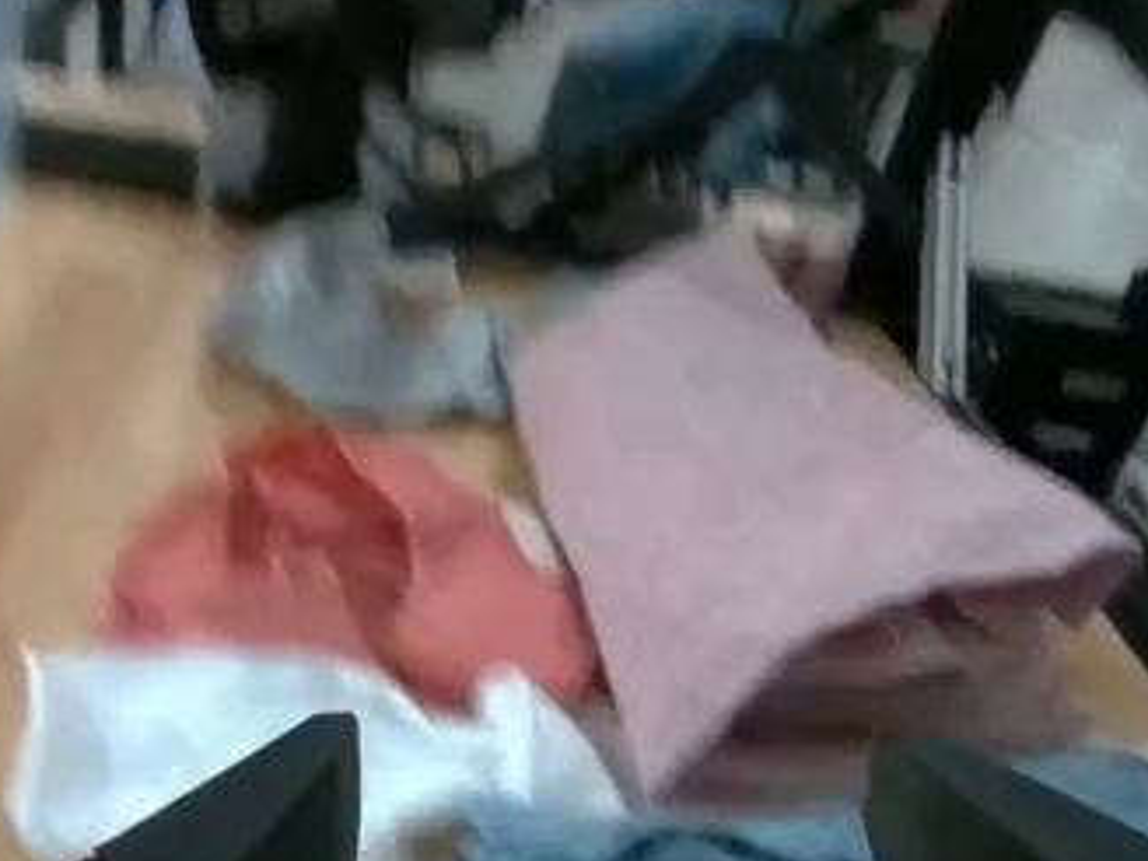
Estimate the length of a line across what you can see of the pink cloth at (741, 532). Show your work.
Actual size ≈ 14.8 cm
Edges: (583, 583), (1000, 451)
Size in pixels = sqrt((1000 - 583)^2 + (583 - 451)^2) = 437 px
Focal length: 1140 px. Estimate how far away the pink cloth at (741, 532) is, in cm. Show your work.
Distance from the camera = focal length * actual size / size in pixels = 1140 * 14.8 / 437 = 38.6 cm
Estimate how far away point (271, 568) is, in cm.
40.4
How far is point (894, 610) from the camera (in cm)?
35.2
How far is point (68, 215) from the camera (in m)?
0.60
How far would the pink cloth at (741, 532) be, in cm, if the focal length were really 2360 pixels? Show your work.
Distance from the camera = focal length * actual size / size in pixels = 2360 * 14.8 / 437 = 79.9 cm
